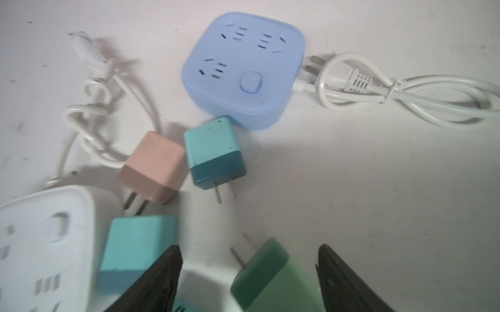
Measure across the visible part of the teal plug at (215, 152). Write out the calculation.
Physical size ≈ 4.1 cm
Edges: (188, 163), (238, 144)
Apparent size = √((238 - 188)² + (163 - 144)²) = 53 px
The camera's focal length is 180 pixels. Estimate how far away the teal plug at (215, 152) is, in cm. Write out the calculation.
Depth = focal length · physical size / apparent size = 180 · 4.1 / 53 = 13.9 cm
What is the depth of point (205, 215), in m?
0.15
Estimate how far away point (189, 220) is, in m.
0.15
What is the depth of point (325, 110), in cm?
16.5
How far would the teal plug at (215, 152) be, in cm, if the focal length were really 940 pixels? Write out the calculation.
Depth = focal length · physical size / apparent size = 940 · 4.1 / 53 = 72.7 cm
